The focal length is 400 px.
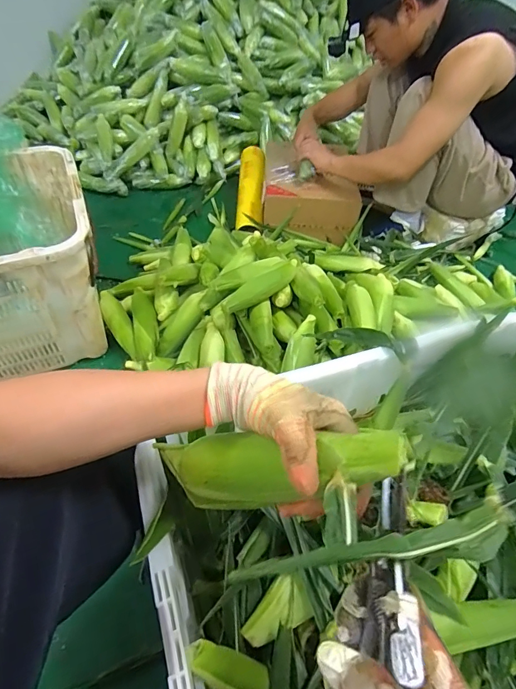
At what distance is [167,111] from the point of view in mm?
1562

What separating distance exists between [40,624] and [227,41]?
196.9 centimetres

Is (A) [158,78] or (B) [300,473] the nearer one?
(B) [300,473]

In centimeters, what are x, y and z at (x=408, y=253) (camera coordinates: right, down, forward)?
(48.7, -29.5, 126.4)

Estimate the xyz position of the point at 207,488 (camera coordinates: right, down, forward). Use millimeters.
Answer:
(-43, 123, 348)

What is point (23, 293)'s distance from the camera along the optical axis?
0.781 meters

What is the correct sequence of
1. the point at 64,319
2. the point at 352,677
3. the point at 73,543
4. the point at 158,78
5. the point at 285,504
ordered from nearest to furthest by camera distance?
the point at 352,677
the point at 285,504
the point at 73,543
the point at 64,319
the point at 158,78

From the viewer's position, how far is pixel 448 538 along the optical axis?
23.8 centimetres

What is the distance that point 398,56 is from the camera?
3.496 feet

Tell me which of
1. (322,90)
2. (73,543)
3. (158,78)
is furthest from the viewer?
(322,90)

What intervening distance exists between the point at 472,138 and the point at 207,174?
3.129 feet

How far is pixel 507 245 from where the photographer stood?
1426 millimetres

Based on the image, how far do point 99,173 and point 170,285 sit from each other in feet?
2.644

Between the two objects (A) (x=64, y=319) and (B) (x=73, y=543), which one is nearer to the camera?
(B) (x=73, y=543)

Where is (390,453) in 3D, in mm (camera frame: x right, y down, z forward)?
(85, 69, 256)

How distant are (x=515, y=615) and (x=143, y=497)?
0.390 metres

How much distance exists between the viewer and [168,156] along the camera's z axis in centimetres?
159.9

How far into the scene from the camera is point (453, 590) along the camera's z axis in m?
0.436

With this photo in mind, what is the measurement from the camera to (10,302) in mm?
787

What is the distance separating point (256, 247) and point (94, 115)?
1.099m

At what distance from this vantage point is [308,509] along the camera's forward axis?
0.303 m

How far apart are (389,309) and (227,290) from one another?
0.396 meters

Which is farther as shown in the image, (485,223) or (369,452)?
(485,223)
